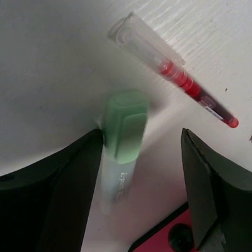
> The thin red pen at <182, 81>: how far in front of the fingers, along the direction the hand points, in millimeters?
17 mm
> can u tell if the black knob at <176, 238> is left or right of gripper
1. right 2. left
1
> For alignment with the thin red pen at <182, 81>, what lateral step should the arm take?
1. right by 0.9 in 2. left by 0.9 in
1
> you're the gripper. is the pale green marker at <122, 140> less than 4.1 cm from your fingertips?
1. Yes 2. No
1
